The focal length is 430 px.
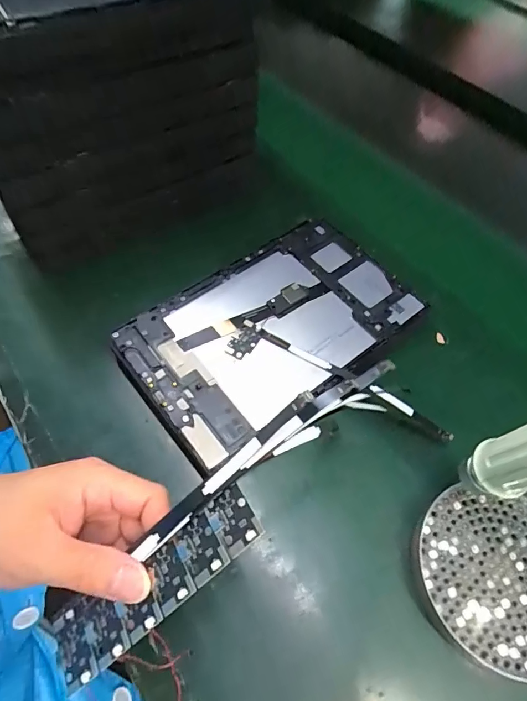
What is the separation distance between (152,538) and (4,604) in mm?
224

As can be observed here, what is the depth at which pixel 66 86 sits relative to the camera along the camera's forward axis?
0.324 m

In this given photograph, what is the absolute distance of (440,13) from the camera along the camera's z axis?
118.1cm

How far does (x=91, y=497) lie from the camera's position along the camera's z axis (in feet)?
0.749

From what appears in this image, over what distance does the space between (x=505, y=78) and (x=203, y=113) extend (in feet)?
4.407

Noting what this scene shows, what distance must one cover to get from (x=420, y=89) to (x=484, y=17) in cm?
22.7

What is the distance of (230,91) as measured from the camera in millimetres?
390

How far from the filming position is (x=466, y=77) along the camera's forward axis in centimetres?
130.6

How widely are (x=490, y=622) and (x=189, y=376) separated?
258mm

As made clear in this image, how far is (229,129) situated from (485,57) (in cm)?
124.2

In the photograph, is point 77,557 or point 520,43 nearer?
point 77,557

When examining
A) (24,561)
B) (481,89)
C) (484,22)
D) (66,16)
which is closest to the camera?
(24,561)

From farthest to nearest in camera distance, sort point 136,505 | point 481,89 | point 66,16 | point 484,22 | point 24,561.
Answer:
point 481,89, point 484,22, point 66,16, point 136,505, point 24,561

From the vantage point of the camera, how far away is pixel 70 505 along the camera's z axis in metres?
0.224

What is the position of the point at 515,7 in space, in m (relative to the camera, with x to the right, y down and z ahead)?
(0.676, -0.922, 1.134)

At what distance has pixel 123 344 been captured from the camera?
1.154ft

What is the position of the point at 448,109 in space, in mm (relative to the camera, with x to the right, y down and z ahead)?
(606, -794, 1394)

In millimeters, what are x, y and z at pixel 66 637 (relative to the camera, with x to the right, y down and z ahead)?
(-103, 150, 228)

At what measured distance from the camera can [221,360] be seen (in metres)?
0.348

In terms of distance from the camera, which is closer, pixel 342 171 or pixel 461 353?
pixel 461 353

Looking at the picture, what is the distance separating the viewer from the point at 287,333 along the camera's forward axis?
0.364 meters

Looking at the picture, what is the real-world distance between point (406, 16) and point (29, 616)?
1.556 m

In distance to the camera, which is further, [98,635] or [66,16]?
[66,16]
